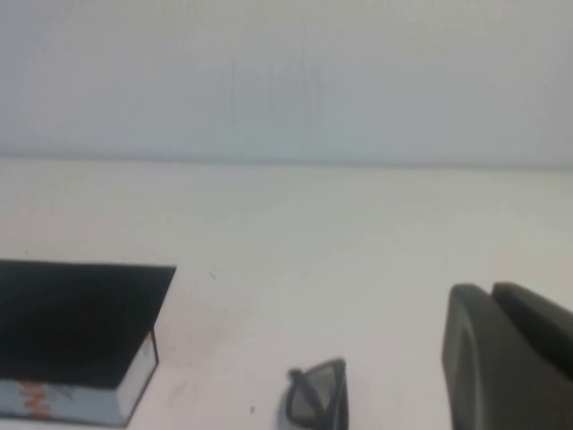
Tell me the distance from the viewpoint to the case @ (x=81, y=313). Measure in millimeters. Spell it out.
four hundred one millimetres
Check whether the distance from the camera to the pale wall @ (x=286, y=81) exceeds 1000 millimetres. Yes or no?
no
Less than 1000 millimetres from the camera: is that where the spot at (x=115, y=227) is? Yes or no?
yes
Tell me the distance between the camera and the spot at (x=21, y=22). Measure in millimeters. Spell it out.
seven hundred thirty millimetres
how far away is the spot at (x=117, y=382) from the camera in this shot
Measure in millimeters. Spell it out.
three hundred forty-eight millimetres
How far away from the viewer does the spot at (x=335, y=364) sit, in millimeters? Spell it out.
four hundred six millimetres
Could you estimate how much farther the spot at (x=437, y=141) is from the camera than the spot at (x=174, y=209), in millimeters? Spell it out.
one hundred seven millimetres
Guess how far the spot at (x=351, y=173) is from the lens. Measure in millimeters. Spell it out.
seven hundred forty-four millimetres
